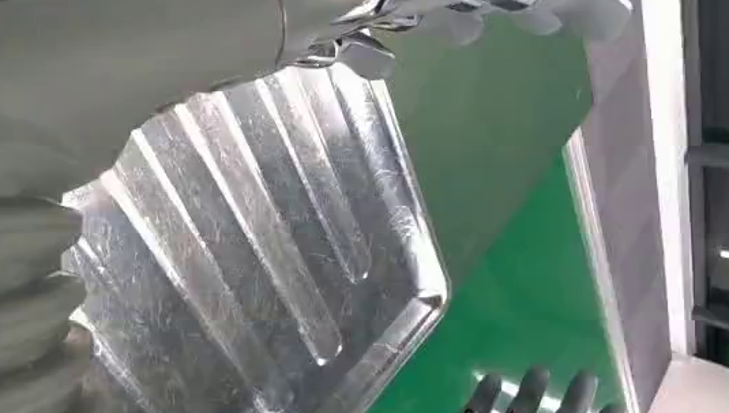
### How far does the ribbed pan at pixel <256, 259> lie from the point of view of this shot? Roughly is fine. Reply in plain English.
Roughly 295 mm from the viewpoint.

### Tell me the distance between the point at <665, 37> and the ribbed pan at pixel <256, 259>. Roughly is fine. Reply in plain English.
2317 mm

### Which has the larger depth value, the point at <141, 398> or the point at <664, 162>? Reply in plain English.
The point at <664, 162>, by depth.

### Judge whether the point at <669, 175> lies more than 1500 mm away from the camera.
Yes

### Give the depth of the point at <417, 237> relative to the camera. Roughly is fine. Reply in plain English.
Somewhere near 366 mm.

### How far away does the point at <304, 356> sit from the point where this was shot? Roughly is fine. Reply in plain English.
It's 323 mm away.

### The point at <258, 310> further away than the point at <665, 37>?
No

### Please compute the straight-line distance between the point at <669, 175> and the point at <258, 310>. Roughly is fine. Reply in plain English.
That's roughly 2471 mm.

